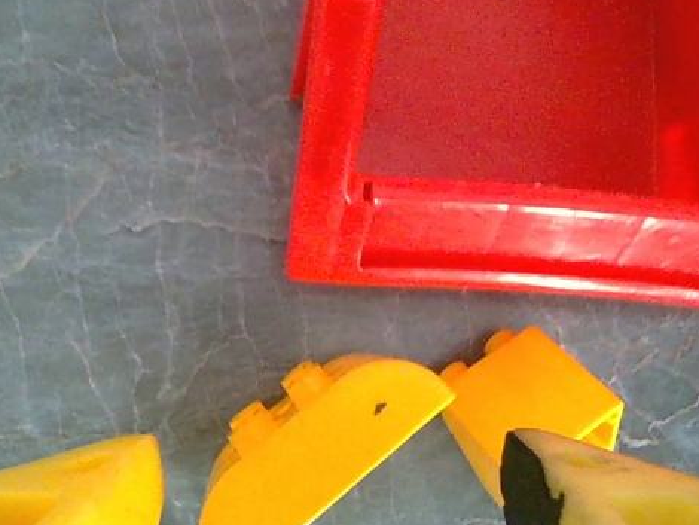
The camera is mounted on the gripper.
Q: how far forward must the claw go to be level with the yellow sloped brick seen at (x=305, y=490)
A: 16 millimeters.
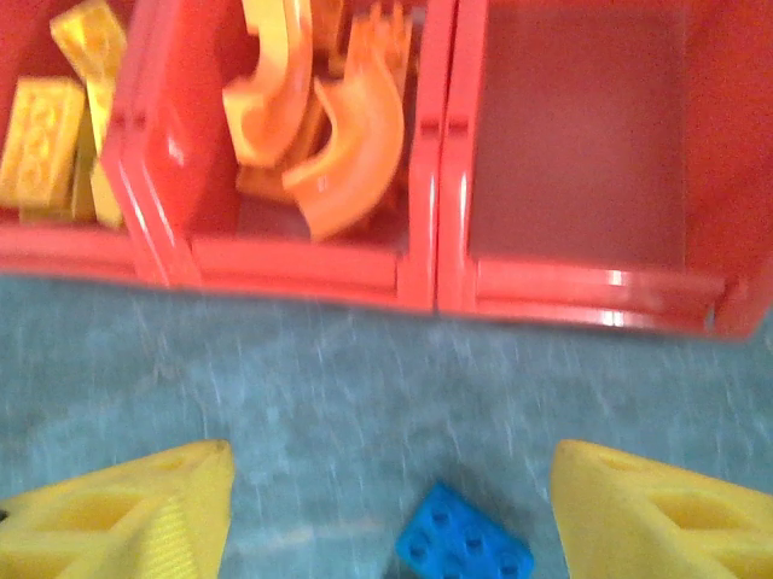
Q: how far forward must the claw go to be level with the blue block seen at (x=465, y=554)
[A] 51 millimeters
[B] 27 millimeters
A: A
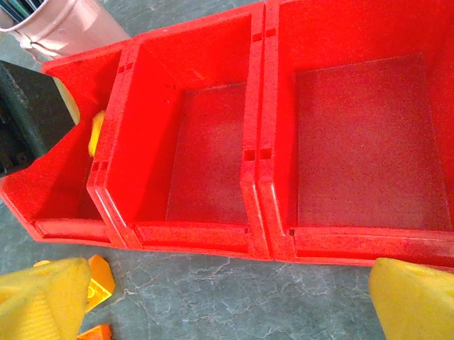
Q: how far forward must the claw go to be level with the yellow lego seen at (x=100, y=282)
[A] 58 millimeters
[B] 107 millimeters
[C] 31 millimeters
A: B
